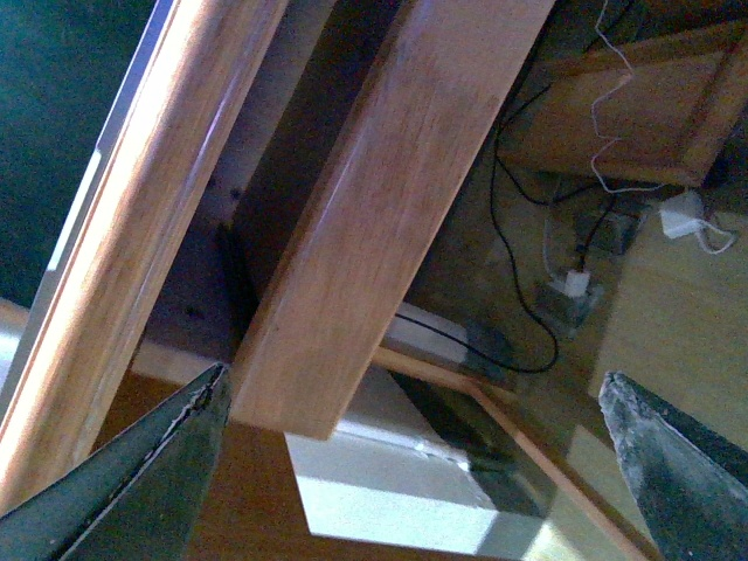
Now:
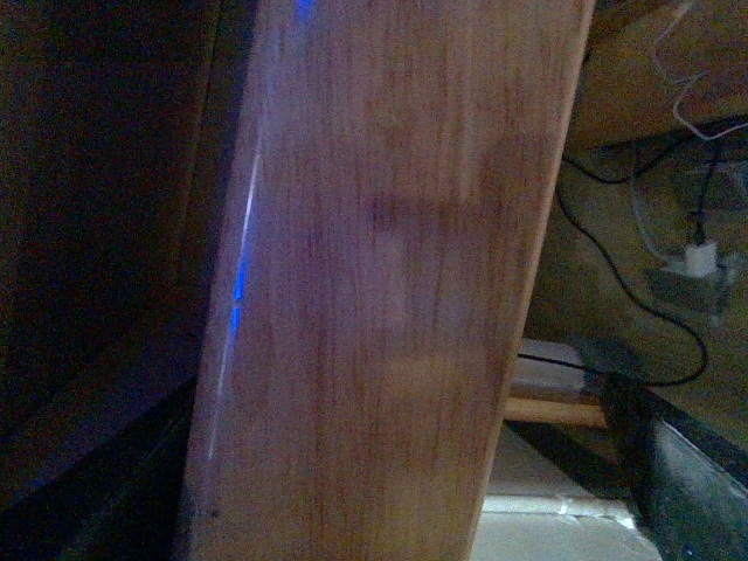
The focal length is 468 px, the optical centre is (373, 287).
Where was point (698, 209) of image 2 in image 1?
[585, 244]
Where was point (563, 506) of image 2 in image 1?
[420, 444]
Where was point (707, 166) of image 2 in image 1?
[602, 212]
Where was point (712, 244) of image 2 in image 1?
[587, 274]
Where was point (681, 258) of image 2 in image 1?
[563, 279]
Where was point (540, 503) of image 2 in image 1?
[404, 439]
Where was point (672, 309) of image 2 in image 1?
[545, 316]
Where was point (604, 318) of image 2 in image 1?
[495, 310]
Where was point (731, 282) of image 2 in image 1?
[591, 307]
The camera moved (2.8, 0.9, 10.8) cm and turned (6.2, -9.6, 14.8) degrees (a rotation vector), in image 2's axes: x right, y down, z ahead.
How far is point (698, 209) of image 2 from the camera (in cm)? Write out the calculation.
Match in image 1: (585, 244)
Lens distortion: small
Corrected for the turn = (585, 244) rotated by (-6.2, 9.6, -14.8) degrees = (671, 225)
Disparity in x = 671 − 698 = -27 px
Pixels from centre = 671 − 373 = 298 px
Depth = (focal length × move right − pixels from centre × move ahead) ÷ disparity = (468 × 2.8 − 298 × 10.8) ÷ (-27) = (1310.4 − 3218.4) ÷ (-27) = -1908 ÷ (-27) = 70.7 cm
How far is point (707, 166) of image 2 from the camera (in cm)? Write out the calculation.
Match in image 1: (602, 212)
Lens distortion: small
Corrected for the turn = (602, 212) rotated by (-6.2, 9.6, -14.8) degrees = (679, 187)
Disparity in x = 679 − 707 = -28 px
Pixels from centre = 679 − 373 = 306 px
Depth = (focal length × move right − pixels from centre × move ahead) ÷ disparity = (468 × 2.8 − 306 × 10.8) ÷ (-28) = (1310.4 − 3304.8) ÷ (-28) = -1994.4 ÷ (-28) = 71.2 cm
